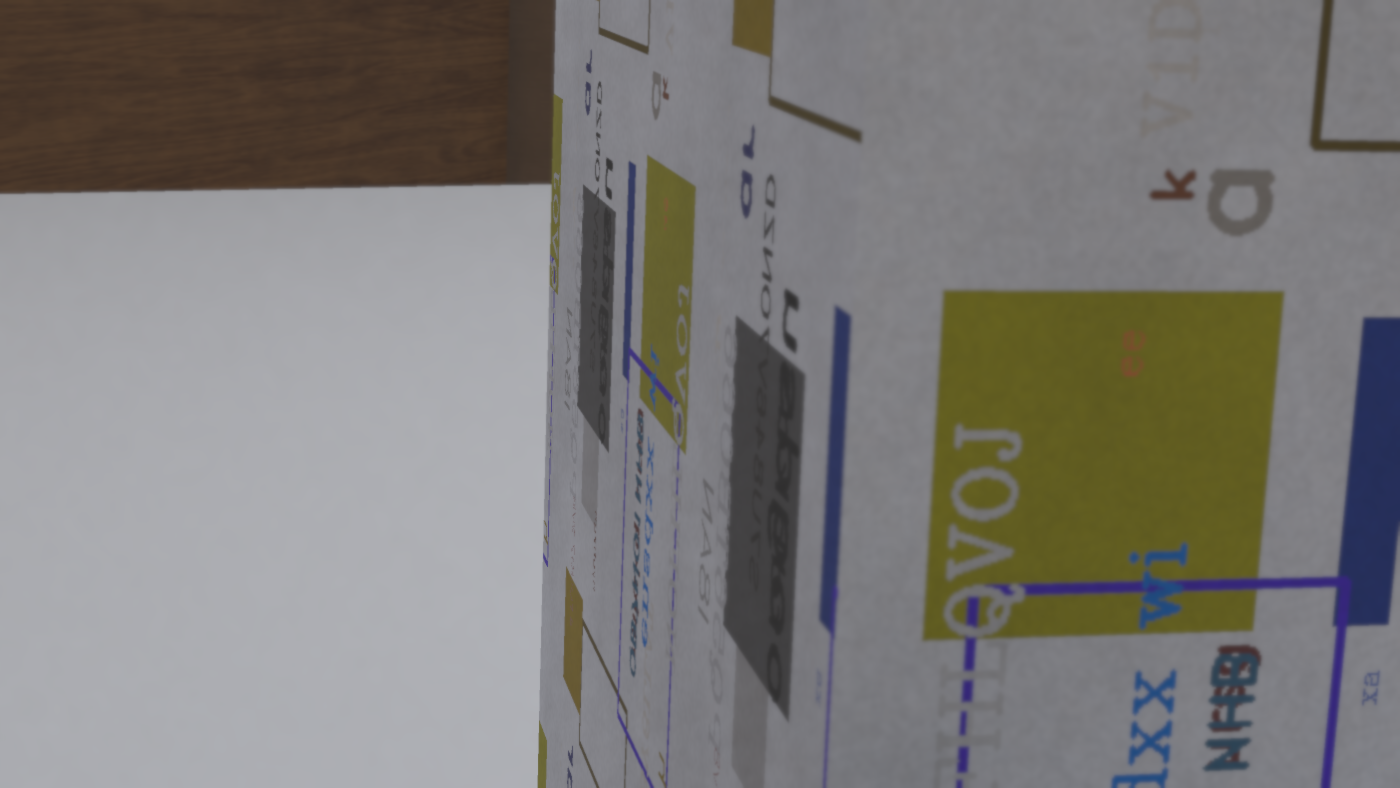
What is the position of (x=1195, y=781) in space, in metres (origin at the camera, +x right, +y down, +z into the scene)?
(0.042, 0.033, 0.194)

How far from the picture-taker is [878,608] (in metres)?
0.185

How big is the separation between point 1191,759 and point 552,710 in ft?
0.551

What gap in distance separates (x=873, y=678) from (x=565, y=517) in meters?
0.151

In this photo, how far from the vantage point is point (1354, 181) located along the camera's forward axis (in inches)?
7.30

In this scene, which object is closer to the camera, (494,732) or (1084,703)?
(1084,703)

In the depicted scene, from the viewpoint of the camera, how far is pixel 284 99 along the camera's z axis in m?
3.505

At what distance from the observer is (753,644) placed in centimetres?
21.4

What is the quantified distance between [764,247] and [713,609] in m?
0.042

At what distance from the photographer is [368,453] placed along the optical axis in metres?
0.709

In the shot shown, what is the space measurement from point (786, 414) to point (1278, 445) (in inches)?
1.65

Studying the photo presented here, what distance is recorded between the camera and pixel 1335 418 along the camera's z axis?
0.623 ft

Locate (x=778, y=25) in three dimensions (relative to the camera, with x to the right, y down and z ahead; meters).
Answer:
(0.007, -0.033, 0.203)

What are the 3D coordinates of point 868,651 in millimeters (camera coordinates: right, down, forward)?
(14, 21, 186)

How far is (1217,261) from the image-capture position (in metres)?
0.185

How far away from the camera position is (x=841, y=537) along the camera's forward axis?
0.183 m

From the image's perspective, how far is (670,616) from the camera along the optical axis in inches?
10.03

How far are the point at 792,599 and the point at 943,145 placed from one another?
44 millimetres

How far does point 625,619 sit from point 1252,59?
127 millimetres
